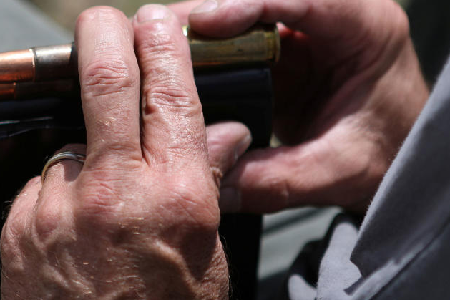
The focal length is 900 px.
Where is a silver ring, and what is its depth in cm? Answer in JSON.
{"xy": [62, 157], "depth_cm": 35.1}
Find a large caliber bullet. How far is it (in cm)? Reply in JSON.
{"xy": [67, 68], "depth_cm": 35.7}
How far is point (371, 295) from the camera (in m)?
0.31
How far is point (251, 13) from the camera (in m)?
0.39
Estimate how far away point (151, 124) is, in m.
0.34
